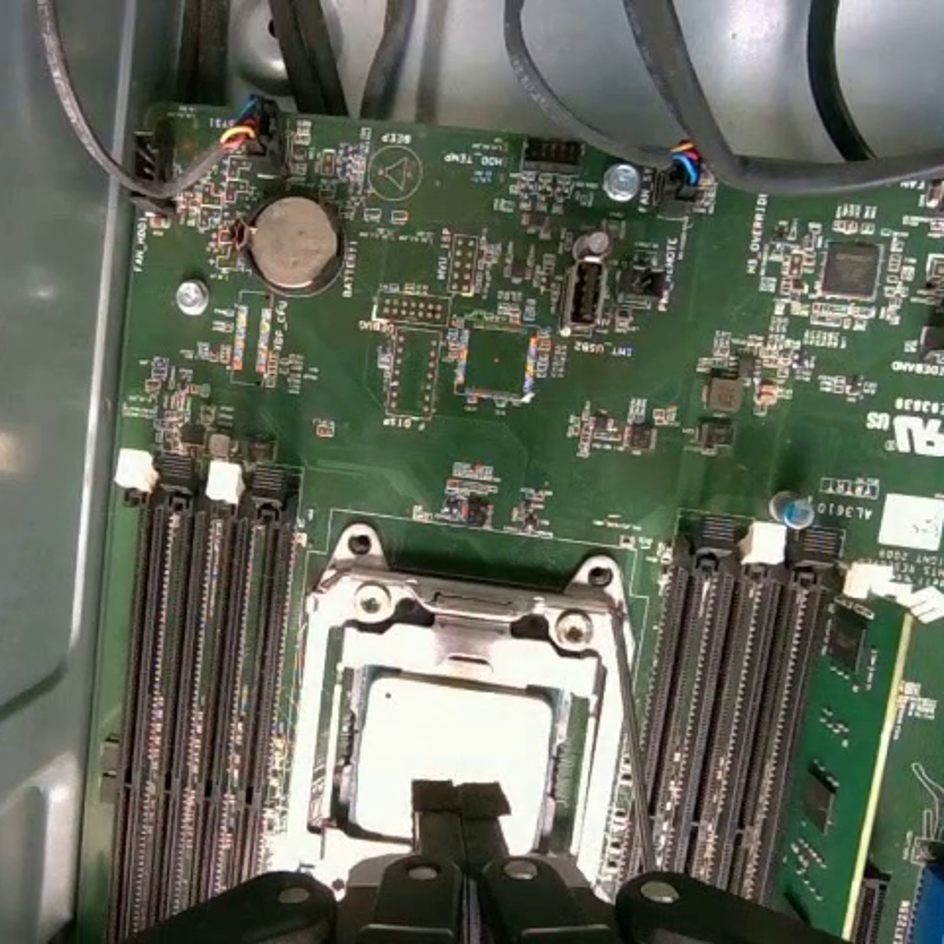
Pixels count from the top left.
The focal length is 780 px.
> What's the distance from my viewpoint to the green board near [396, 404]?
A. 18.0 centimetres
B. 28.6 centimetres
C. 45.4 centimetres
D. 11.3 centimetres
A. 18.0 centimetres
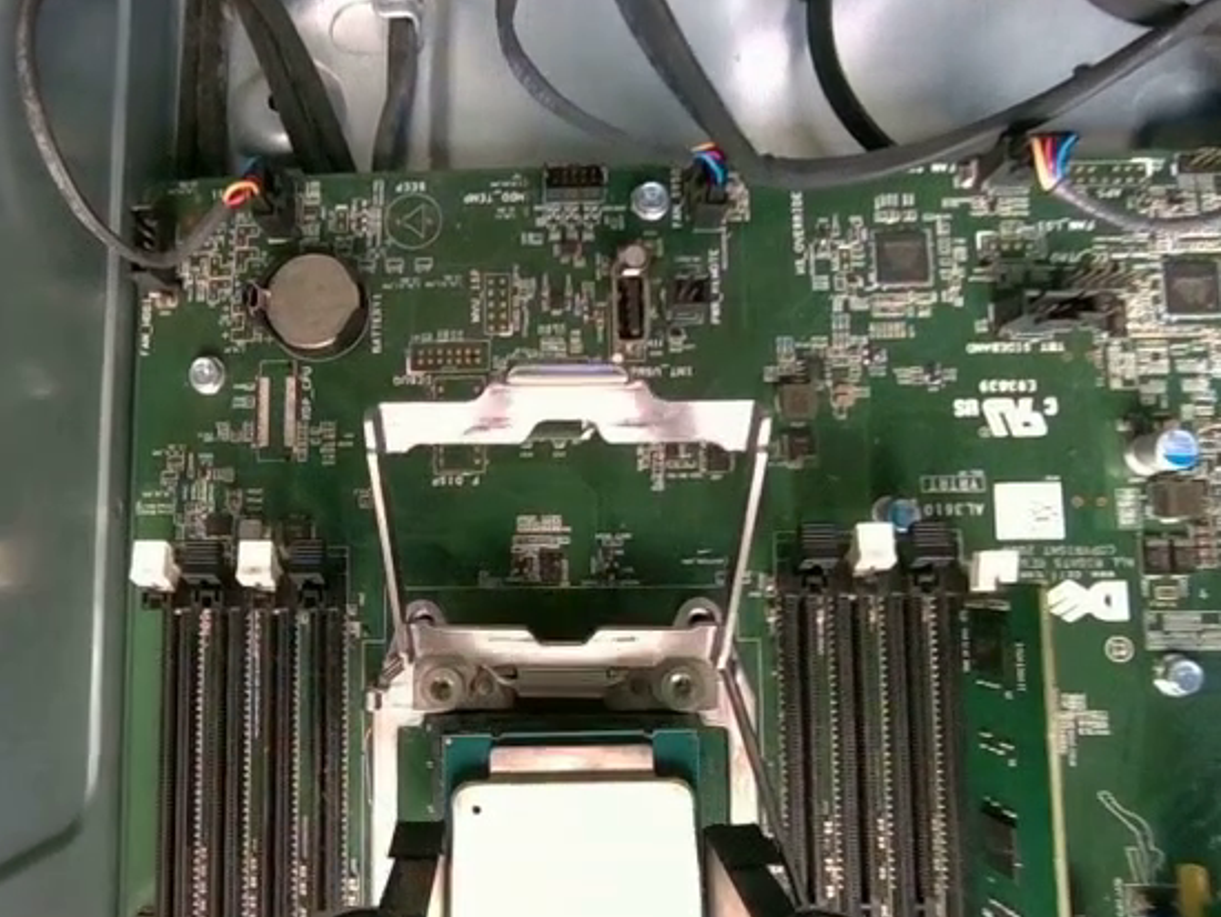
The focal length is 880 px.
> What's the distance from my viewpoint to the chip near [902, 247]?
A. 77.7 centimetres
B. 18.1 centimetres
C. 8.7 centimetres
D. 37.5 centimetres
B. 18.1 centimetres
